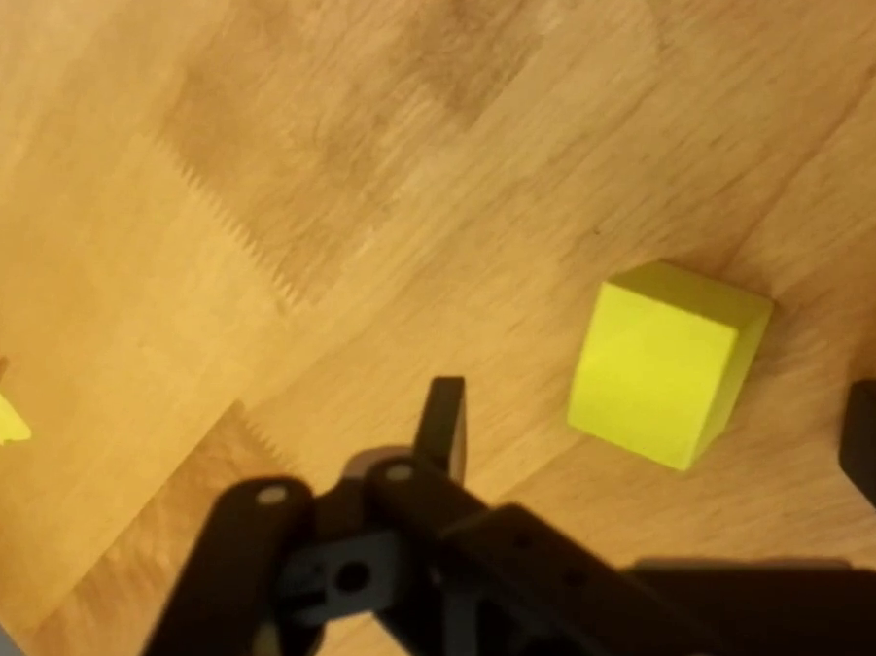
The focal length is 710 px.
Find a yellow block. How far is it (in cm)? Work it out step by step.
Pixel: (657, 369)
Edge pixels: (626, 450), (696, 274)
Size in the image = sqrt((696 - 626)**2 + (450 - 274)**2) = 189 px
Real size ~ 4.1 cm
Distance = focal length * real size / size in the image = 710 * 4.1 / 189 = 15.4 cm
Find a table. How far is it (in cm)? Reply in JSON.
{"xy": [332, 114], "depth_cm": 18.7}
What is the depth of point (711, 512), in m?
0.18
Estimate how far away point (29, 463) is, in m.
0.29
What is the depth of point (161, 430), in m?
0.25
